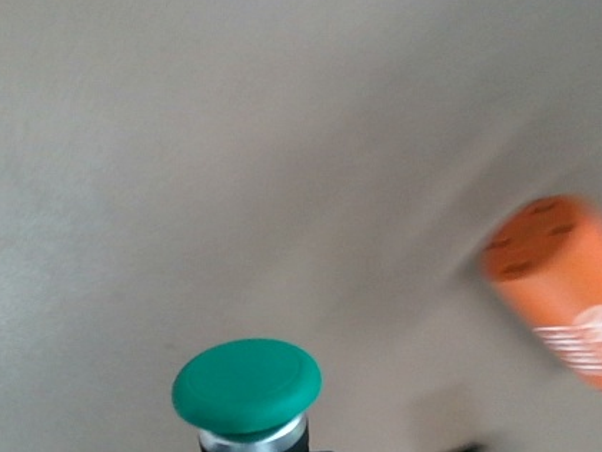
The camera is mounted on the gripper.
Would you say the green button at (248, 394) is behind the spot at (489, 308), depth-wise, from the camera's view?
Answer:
Nope.
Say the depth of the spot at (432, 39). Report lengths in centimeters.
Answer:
~20.8 cm.
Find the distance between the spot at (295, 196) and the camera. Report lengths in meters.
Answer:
~0.223 m.
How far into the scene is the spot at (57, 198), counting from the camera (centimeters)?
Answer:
~21.6 cm.
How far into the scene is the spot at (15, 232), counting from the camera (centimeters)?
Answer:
~21.9 cm.
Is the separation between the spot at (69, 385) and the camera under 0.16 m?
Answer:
Nope.
